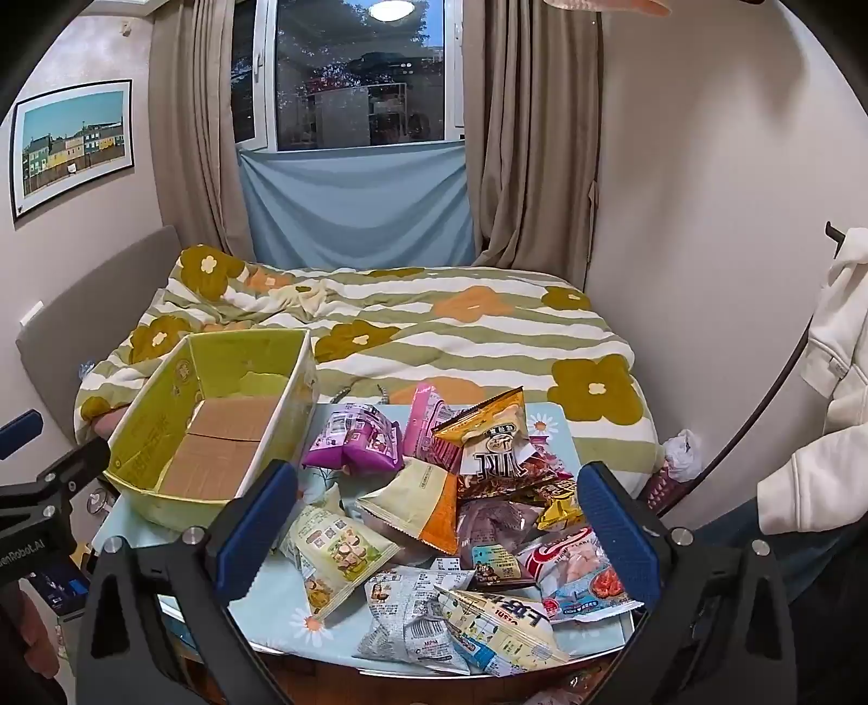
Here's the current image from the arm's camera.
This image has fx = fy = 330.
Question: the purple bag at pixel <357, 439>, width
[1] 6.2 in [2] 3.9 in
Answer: 2

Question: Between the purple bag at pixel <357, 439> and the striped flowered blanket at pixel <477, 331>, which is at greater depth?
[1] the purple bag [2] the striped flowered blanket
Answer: 2

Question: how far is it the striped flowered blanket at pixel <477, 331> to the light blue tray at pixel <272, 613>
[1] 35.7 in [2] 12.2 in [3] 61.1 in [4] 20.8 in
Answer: 1

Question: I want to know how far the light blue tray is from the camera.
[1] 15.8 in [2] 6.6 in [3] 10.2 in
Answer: 3

